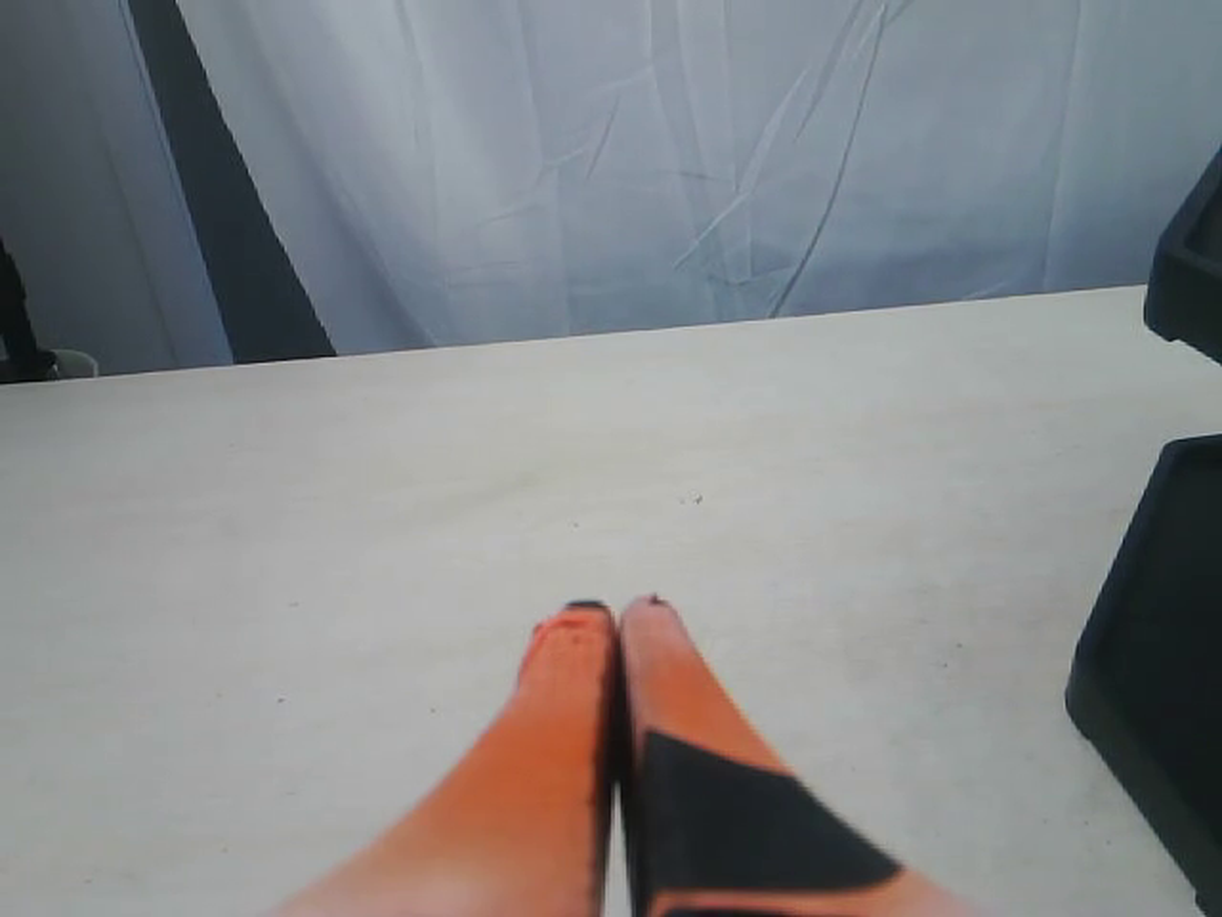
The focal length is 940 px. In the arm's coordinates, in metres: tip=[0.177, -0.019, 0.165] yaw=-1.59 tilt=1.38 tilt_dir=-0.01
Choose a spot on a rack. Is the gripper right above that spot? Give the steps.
Rack: pixel (1156, 650)
Going straight down, the gripper lands: below the image
Gap right in the image ~ 0.190 m
Gap up in the image ~ 0.164 m
Image right, in the arm's axes = (cos(yaw), sin(yaw)) = (cos(-1.59), sin(-1.59)) = (-0.019, -1.000)
Image up, in the arm's axes = (-sin(yaw), cos(yaw)) = (1.000, -0.019)
Move = gap right * image right + gap up * image up = 0.190 * (-0.019, -1.000) + 0.164 * (1.000, -0.019) = (0.160, -0.193) m
Goal = tip + move = (0.177, -0.019) + (0.160, -0.193) = (0.337, -0.212) m
Length of the move = sqrt(0.160**2 + (-0.193)**2) = 0.251 m
Lined up (within 0.02 m)? 0.251 >= 0.02, so no
